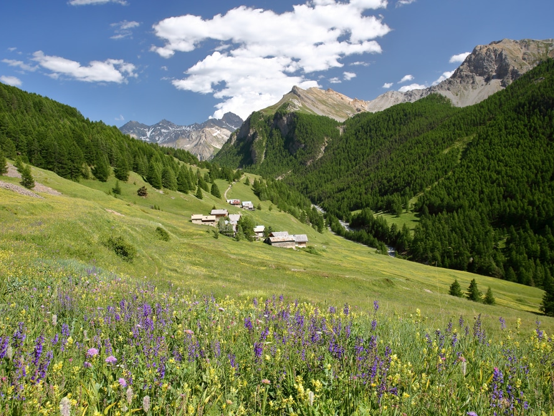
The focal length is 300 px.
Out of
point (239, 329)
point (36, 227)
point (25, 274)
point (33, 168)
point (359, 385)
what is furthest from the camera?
point (33, 168)

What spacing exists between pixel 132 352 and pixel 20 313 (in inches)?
128

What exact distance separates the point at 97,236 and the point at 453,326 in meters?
26.2

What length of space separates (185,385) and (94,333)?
296cm

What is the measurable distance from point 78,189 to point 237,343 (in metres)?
76.8

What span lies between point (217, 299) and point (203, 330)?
4.39 meters

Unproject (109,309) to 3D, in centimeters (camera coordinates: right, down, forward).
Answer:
(-343, 208, 607)

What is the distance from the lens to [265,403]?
3.31 meters

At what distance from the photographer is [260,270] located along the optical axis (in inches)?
1507

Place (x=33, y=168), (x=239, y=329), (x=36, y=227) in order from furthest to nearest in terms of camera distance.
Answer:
(x=33, y=168)
(x=36, y=227)
(x=239, y=329)

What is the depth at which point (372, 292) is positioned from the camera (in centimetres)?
3654

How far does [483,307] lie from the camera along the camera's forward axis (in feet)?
124

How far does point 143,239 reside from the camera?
35.7 m

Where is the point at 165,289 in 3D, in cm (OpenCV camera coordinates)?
(-443, 325, 1180)

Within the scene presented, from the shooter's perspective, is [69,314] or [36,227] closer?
[69,314]

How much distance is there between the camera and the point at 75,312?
6016 mm

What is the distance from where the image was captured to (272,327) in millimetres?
5798

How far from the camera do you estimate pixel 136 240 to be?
104ft

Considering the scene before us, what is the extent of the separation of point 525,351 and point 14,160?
99574mm

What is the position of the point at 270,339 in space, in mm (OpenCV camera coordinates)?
(-112, 2306, 5232)

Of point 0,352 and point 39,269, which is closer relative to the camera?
point 0,352

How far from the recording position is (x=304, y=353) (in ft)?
15.0

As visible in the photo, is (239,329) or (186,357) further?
(239,329)
